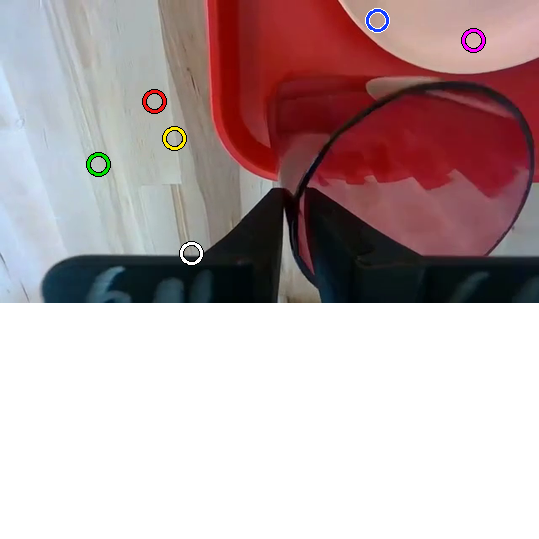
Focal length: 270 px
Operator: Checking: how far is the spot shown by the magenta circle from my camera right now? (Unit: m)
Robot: 0.213 m
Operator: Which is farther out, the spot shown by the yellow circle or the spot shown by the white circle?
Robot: the spot shown by the white circle
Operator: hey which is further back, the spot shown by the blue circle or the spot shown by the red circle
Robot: the spot shown by the red circle
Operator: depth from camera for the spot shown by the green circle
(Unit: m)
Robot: 0.255 m
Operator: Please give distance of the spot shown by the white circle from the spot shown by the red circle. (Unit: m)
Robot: 0.164 m
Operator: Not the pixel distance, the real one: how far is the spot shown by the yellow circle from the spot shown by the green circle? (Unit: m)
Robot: 0.077 m
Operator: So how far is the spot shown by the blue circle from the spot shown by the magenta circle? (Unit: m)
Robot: 0.081 m
